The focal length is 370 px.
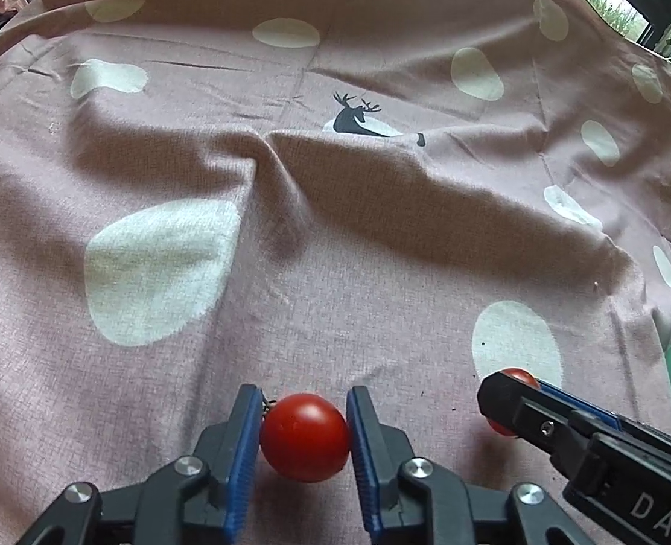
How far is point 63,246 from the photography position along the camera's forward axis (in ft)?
0.411

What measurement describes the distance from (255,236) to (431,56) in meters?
0.290

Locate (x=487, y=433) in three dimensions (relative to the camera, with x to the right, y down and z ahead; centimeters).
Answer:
(7.2, 7.3, 15.0)

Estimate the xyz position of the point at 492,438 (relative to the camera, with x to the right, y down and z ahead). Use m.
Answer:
(0.074, 0.075, 0.149)

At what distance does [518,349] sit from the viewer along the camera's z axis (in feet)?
0.597

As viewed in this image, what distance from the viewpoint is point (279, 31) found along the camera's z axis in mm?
317

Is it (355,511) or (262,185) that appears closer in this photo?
(355,511)

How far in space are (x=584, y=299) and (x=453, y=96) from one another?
21.8 cm

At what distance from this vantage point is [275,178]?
16.3cm

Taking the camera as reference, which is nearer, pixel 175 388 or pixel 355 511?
pixel 175 388

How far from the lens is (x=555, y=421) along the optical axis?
0.095 metres

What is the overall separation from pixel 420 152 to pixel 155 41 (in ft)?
0.853

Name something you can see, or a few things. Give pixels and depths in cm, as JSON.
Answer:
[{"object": "pink dotted cloth", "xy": [367, 247], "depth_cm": 18.8}, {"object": "red cherry tomato", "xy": [304, 445], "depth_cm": 9.9}]

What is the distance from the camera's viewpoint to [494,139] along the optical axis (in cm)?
27.5

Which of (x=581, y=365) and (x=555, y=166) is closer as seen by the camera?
(x=581, y=365)

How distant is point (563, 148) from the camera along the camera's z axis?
34.0 cm

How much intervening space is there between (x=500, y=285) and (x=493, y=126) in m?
0.162

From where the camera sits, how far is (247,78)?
25.2cm
